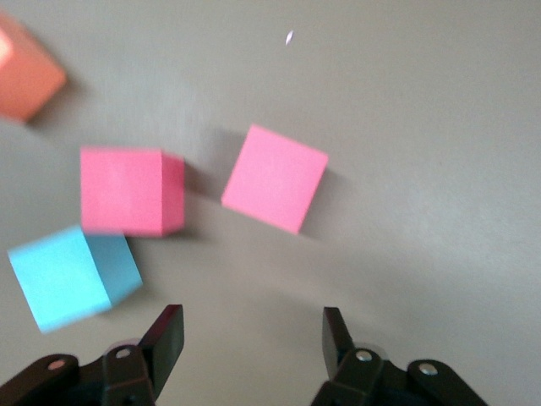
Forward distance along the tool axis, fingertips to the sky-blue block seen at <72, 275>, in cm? 7.6
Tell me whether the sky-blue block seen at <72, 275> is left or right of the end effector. left
